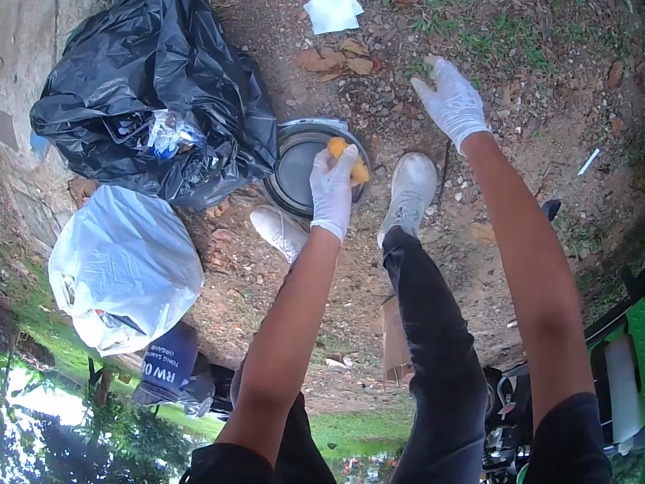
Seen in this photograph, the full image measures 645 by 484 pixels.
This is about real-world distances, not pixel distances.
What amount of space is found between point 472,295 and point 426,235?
422mm

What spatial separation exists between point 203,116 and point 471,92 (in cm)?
47.4

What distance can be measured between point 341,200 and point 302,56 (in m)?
0.350

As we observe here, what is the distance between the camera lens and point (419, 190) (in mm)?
626

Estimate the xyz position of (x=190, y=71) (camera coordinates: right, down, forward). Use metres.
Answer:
(-0.222, -0.291, 0.361)

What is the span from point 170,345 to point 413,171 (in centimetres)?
159.2

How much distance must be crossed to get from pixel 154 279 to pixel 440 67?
821mm

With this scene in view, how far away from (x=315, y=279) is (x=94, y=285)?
59.8 centimetres

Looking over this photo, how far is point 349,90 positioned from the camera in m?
0.534

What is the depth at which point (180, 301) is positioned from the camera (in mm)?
776

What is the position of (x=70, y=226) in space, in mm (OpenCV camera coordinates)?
(-822, -52, 613)

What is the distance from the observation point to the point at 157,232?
0.705 metres

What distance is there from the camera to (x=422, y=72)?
47.4 centimetres

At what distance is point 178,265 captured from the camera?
0.754 meters

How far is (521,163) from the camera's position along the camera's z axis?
571mm

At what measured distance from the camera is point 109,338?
678mm

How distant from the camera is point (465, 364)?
1.122ft

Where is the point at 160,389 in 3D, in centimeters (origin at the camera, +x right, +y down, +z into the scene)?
(-97.4, 89.5, 127.1)
